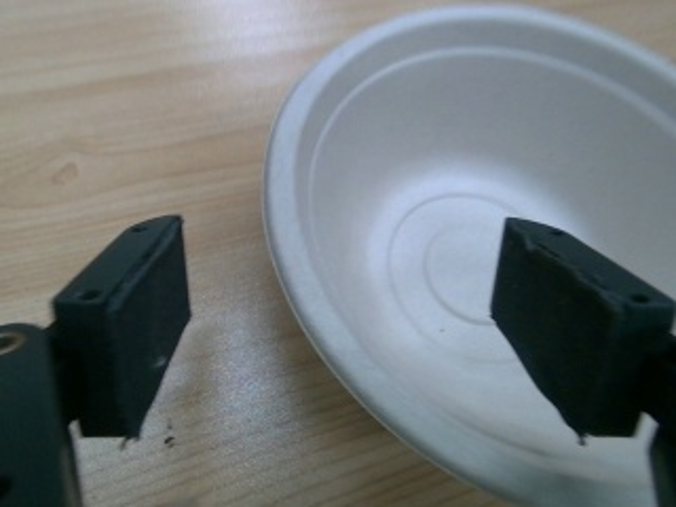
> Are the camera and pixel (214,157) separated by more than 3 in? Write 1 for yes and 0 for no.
1
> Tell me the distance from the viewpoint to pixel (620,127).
Maybe 14.8 cm.
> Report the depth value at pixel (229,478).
Roughly 11.2 cm from the viewpoint.
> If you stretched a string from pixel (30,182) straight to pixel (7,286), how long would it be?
Looks like 3.6 cm.
